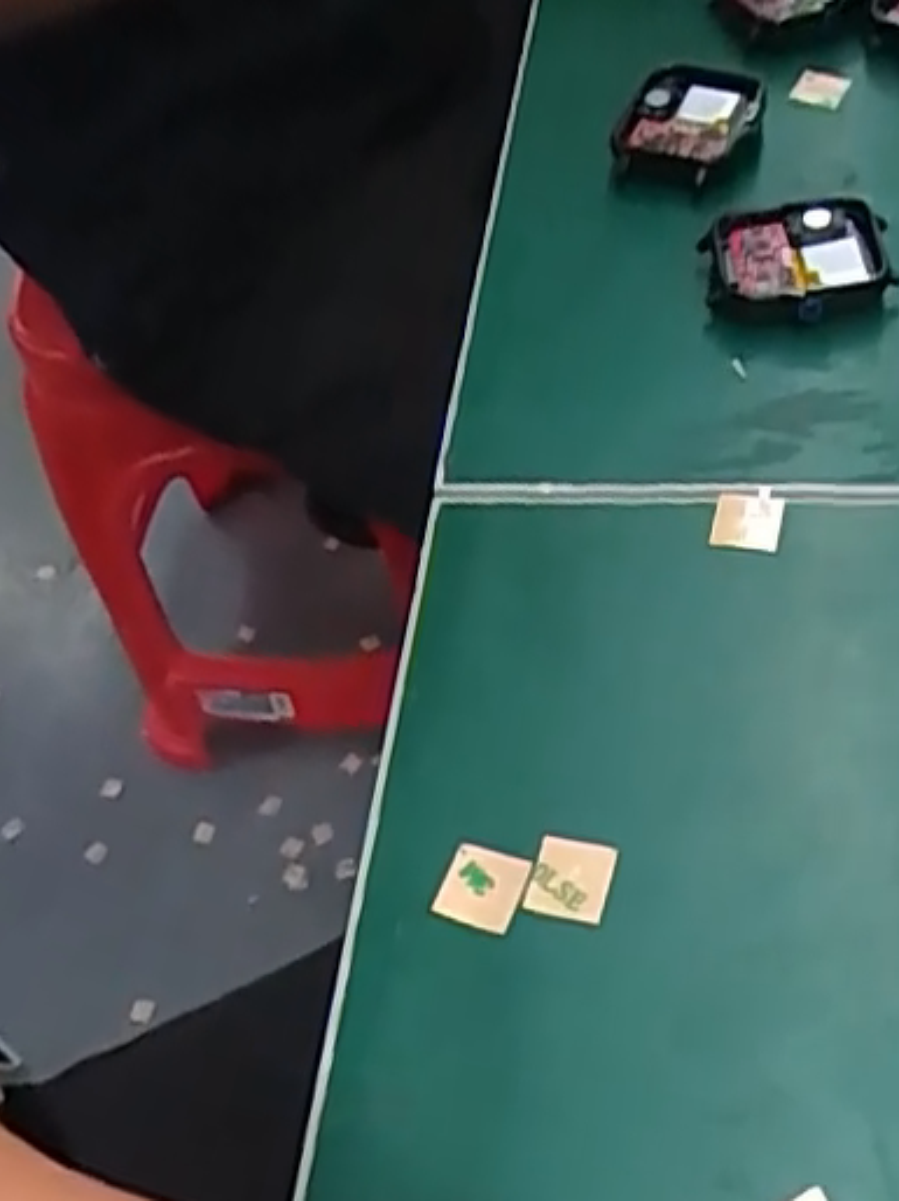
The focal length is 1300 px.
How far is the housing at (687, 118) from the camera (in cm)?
37.2
